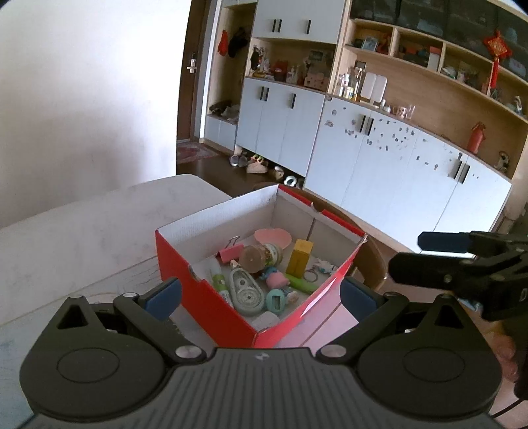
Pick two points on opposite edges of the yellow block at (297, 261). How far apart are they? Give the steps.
Physical size: about 6.6 cm
Endpoints: (293, 276), (305, 240)
Apparent size = sqrt((305 - 293)^2 + (276 - 240)^2) = 38 px
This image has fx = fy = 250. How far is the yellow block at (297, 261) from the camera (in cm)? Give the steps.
Depth = focal length * physical size / apparent size = 250 * 6.6 / 38 = 43.4 cm
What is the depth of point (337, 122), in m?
1.79
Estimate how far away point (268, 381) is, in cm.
4.9
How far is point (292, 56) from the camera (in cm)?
213.4
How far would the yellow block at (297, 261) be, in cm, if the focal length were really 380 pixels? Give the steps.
Depth = focal length * physical size / apparent size = 380 * 6.6 / 38 = 66.0 cm
